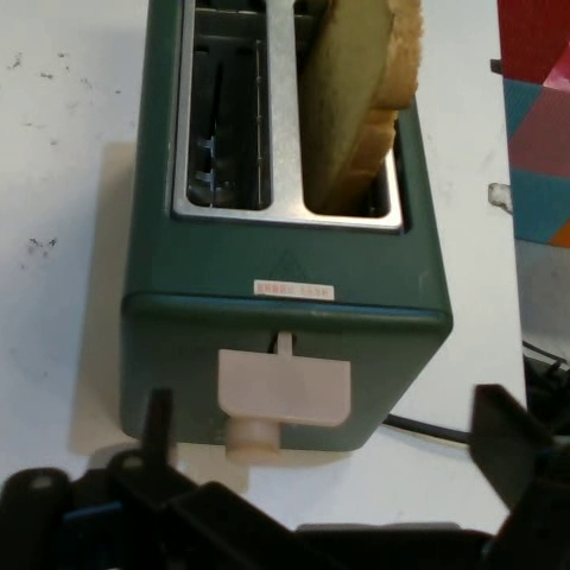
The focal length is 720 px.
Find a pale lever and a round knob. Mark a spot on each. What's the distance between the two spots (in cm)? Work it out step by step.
Pale lever: pixel (285, 385), depth ~ 26.9 cm
Round knob: pixel (252, 441), depth ~ 31.3 cm
Offset in the image plane ~ 3.2 cm
Depth offset = 31.3 - 26.9 = 4.4 cm
Distance = sqrt(offset in the image plane**2 + depth offset**2) = sqrt(3.2**2 + 4.4**2) = 5.4 cm
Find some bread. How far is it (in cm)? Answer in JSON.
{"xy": [359, 96], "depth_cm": 29.9}
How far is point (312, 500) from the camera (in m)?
0.392
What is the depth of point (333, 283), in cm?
27.2
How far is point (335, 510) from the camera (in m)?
0.390
